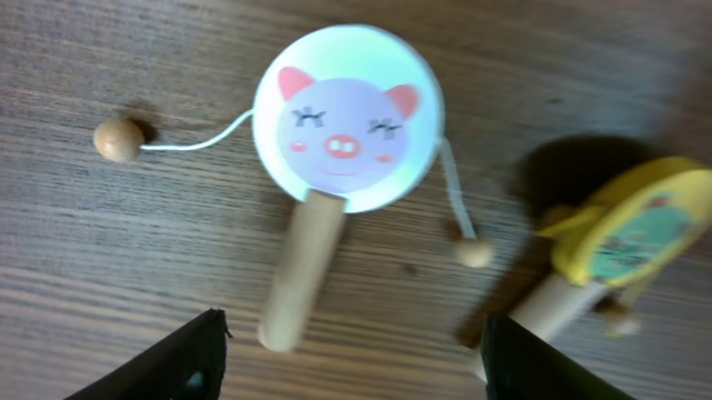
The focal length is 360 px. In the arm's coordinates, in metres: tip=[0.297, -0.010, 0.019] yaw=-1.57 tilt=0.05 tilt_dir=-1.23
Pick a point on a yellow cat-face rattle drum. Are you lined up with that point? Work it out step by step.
Yellow cat-face rattle drum: pixel (619, 237)
Where the gripper would land: (349, 253)
Gap right in the picture ≈ 0.080 m
Gap up in the picture ≈ 0.017 m
Picture right, in the arm's axes = (cos(yaw), sin(yaw)) = (cos(-1.57), sin(-1.57)) = (0.001, -1.000)
Picture up, in the arm's axes = (-sin(yaw), cos(yaw)) = (1.000, 0.001)
Move = gap right · picture right + gap up · picture up = 0.080 · (0.001, -1.000) + 0.017 · (1.000, 0.001) = (0.017, -0.080) m
New position = tip + move = (0.297, -0.010) + (0.017, -0.080) = (0.314, -0.090) m
Length of the move = √(0.017² + (-0.080)²) = 0.082 m
Lined up (within 0.02 m)? 0.082 ≥ 0.02, so no
